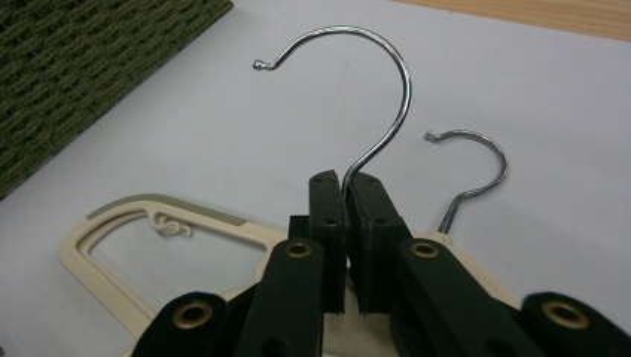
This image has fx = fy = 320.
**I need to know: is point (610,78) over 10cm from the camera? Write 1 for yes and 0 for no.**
1

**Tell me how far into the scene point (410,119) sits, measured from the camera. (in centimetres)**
Around 22.8cm.

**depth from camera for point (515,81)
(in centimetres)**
Around 22.7cm.

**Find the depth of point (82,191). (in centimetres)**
Around 25.2cm.

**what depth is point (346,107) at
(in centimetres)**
Around 24.6cm.

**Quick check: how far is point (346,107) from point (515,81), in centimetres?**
Around 12.1cm.

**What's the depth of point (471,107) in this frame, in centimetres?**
Around 22.3cm.

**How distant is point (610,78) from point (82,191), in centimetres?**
Around 38.8cm.

